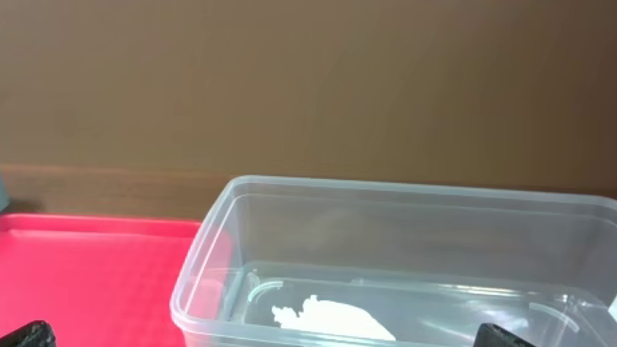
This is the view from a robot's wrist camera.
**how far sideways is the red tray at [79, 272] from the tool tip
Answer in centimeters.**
Left 18.1cm.

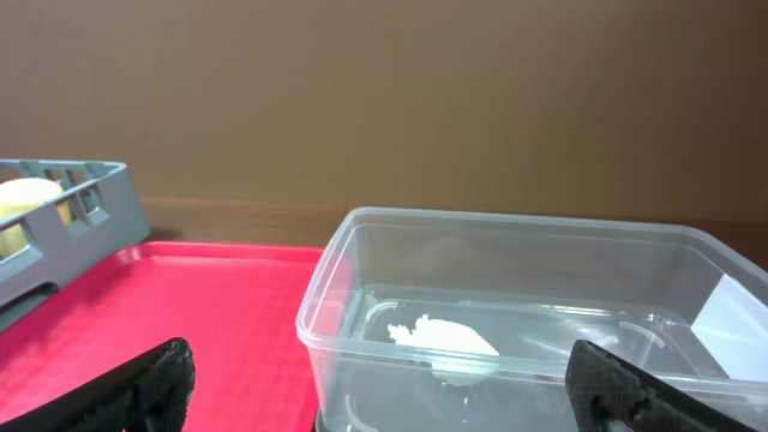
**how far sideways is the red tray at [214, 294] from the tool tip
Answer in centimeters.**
Left 18.1cm.

